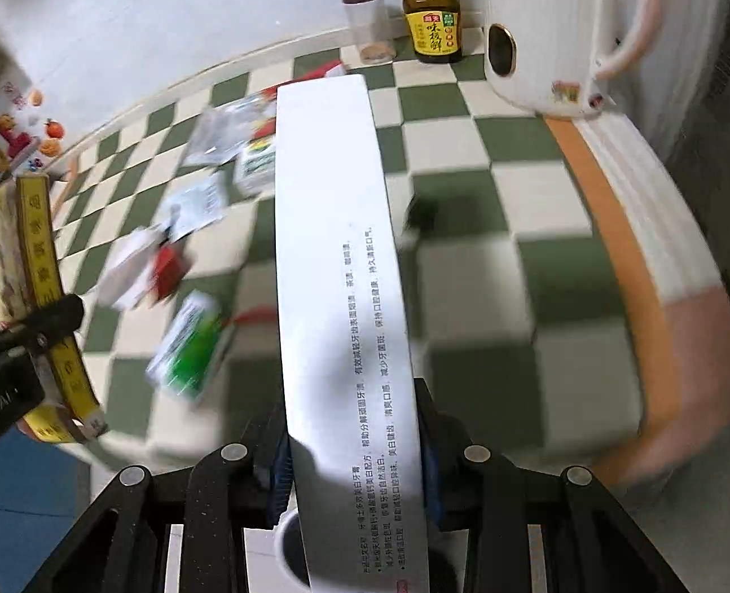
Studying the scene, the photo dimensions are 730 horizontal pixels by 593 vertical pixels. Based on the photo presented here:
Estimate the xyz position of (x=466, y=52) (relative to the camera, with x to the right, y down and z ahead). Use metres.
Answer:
(0.142, -0.336, 0.381)

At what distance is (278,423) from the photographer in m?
0.092

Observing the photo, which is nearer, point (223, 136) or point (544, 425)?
point (544, 425)

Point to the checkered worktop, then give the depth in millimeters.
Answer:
[470, 185], 261 millimeters

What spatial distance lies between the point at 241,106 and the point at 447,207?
317 millimetres

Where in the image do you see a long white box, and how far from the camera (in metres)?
[341,275], 0.104 metres

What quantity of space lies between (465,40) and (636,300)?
42.9 centimetres

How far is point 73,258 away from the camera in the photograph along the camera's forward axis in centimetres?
34.9

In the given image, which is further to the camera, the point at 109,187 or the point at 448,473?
the point at 109,187

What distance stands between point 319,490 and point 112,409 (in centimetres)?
25.5

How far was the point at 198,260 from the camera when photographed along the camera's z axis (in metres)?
0.282

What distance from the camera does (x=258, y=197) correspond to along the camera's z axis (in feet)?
0.989

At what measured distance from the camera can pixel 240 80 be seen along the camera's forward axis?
0.439 meters

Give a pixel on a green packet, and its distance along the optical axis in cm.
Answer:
[191, 347], 24.2 cm

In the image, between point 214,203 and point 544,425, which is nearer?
point 544,425

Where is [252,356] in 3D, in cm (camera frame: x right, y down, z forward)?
(-7.8, 4.1, 23.1)

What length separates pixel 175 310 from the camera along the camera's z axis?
0.262 metres

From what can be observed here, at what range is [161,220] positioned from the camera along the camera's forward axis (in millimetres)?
322

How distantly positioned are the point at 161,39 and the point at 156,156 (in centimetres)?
24.0

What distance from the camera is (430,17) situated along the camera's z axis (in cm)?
32.5
